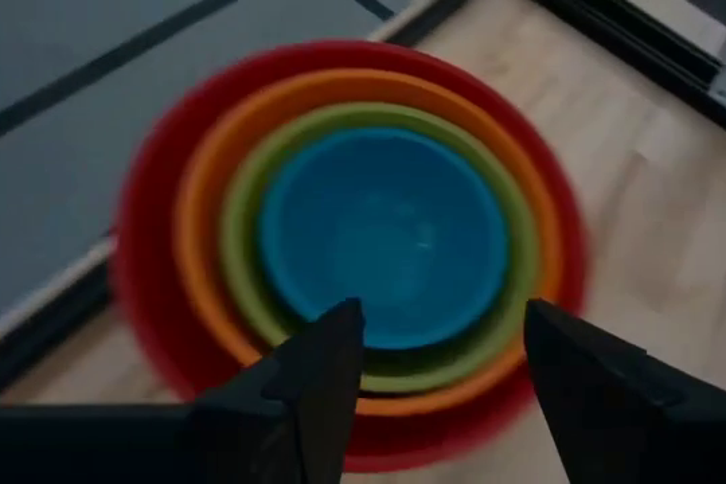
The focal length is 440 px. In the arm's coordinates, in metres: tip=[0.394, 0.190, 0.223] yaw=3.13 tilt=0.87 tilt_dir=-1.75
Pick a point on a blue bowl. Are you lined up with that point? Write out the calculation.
Blue bowl: pixel (385, 234)
Spot straight below the gripper: (388, 401)
Error right in the image ≈ 0.001 m
Error up in the image ≈ 0.119 m
Image right, in the arm's axes = (cos(yaw), sin(yaw)) = (cos(3.13), sin(3.13)) = (-1.000, 0.012)
Image up, in the arm's axes = (-sin(yaw), cos(yaw)) = (-0.012, -1.000)
Move = error right × image right + error up × image up = 0.001 × (-1.000, 0.012) + 0.119 × (-0.012, -1.000) = (-0.002, -0.119) m
Target = tip + move = (0.394, 0.190) + (-0.002, -0.119) = (0.392, 0.071) m
Length of the move = √((-0.002)² + (-0.119)²) = 0.119 m
Lined up (within 0.02 m)? 0.119 ≥ 0.02, so no
